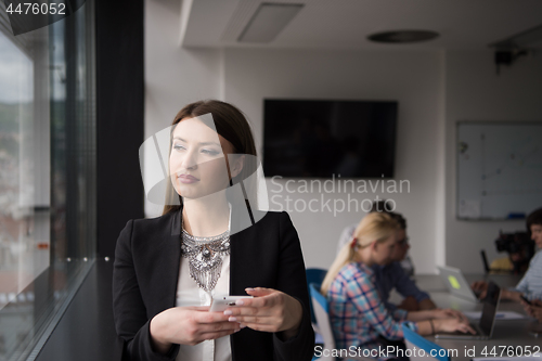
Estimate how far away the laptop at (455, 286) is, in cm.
318.6
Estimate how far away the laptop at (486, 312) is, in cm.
230.9
